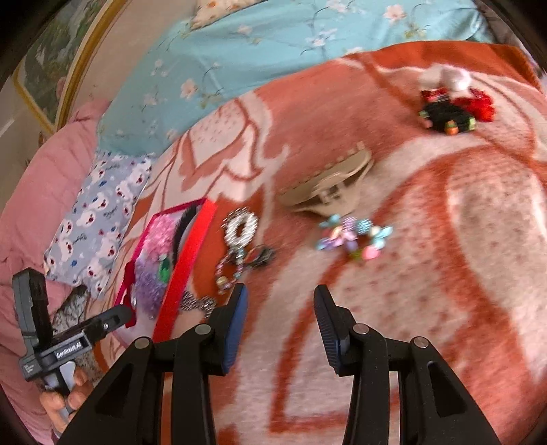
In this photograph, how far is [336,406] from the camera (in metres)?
0.097

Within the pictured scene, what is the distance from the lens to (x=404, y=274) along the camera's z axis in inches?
5.11

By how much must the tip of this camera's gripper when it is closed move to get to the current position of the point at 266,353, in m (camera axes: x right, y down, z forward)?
(-0.010, 0.057, 0.020)

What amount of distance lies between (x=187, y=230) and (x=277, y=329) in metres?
0.247

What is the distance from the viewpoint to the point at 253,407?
0.403ft

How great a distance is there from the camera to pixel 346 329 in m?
0.075

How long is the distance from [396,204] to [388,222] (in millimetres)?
20

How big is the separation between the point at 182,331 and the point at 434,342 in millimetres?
287

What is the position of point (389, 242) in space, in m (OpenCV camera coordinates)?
(0.090, 0.006, 0.153)

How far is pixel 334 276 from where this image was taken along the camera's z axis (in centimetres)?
16.5

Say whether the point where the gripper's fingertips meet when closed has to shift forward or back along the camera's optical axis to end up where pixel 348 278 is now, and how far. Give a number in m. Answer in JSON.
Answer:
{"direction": "forward", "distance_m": 0.026}

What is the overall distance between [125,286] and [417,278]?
0.438 m

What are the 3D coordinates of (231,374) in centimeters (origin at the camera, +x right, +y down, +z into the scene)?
(-4.0, 12.2, 15.2)

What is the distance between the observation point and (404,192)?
0.544ft

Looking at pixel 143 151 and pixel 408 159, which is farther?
pixel 143 151

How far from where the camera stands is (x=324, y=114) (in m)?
0.311

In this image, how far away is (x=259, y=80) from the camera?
428 millimetres

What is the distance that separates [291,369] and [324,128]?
0.320 metres

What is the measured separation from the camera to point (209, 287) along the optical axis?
280 mm

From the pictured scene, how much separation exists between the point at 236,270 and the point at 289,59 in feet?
1.589

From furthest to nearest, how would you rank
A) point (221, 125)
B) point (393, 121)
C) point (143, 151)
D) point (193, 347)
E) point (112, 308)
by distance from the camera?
point (143, 151) > point (221, 125) > point (393, 121) > point (112, 308) > point (193, 347)

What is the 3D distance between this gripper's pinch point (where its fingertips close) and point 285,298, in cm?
5.1

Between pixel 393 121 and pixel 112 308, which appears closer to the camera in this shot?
pixel 112 308

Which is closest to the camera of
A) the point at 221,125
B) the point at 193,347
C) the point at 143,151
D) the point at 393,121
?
the point at 193,347

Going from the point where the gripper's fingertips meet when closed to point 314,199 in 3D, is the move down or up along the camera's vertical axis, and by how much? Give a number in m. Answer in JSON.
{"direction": "up", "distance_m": 0.072}

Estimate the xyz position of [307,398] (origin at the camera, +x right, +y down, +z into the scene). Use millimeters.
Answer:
(20, 111, 110)
